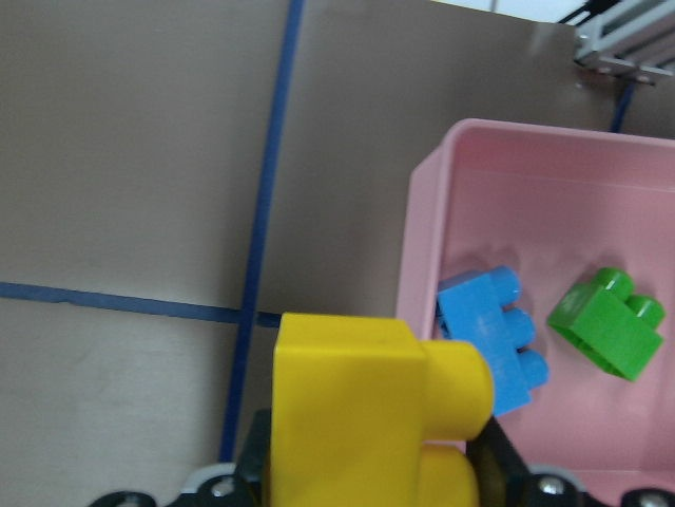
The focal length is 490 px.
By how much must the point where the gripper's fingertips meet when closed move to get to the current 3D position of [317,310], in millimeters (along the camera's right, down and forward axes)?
(-28, -19, 188)

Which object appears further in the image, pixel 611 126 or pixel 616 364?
pixel 611 126

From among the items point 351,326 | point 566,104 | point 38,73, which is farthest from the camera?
point 566,104

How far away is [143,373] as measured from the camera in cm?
33.9

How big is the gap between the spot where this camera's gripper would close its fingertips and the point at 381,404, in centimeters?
4.4

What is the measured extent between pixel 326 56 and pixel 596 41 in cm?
18.1

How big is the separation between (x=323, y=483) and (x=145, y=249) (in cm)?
25.5

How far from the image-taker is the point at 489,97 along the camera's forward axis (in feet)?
1.16

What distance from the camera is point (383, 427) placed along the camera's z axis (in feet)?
0.40

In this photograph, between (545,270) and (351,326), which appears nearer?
(351,326)

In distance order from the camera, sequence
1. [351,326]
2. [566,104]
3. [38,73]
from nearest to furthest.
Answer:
1. [351,326]
2. [38,73]
3. [566,104]

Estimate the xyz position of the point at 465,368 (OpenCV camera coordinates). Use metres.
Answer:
(0.034, 0.031, 0.133)

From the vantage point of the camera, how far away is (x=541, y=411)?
0.37 metres

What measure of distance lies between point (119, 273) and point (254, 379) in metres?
0.12

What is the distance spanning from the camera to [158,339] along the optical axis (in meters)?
0.34

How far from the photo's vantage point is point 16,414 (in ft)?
1.08

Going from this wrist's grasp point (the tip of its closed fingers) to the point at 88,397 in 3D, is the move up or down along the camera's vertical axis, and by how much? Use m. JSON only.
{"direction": "down", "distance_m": 0.040}

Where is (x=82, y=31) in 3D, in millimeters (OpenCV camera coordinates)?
(-171, -149, 323)

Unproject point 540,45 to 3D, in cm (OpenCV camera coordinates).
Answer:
(14.5, -15.2, 35.3)

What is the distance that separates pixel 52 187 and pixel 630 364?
40.8 centimetres

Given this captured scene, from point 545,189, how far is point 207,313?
10.23 inches

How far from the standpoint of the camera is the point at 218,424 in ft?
1.14

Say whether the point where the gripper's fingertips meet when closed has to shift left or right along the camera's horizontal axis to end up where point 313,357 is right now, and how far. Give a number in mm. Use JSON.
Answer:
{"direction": "left", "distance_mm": 19}

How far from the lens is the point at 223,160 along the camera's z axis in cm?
33.7

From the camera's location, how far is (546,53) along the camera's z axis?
0.35 meters

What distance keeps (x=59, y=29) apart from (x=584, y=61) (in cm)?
36.1

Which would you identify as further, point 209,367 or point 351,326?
point 209,367
